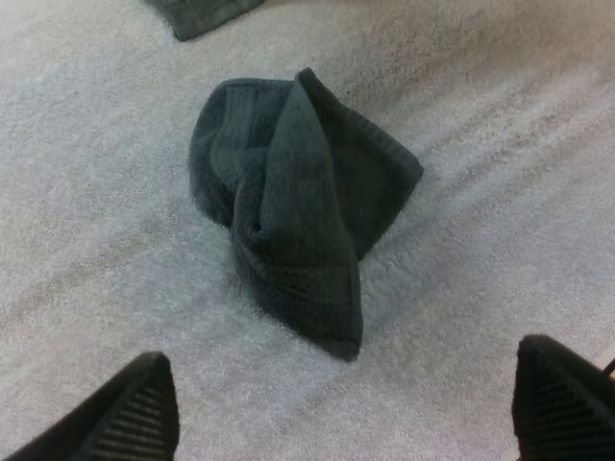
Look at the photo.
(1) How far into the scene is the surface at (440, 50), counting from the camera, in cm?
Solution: 55.3
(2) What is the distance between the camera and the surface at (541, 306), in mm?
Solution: 407
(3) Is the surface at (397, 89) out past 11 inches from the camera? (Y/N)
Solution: Y
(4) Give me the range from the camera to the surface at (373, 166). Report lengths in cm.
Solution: 44.9
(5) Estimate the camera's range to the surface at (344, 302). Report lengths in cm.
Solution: 37.5
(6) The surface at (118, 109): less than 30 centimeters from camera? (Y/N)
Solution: N
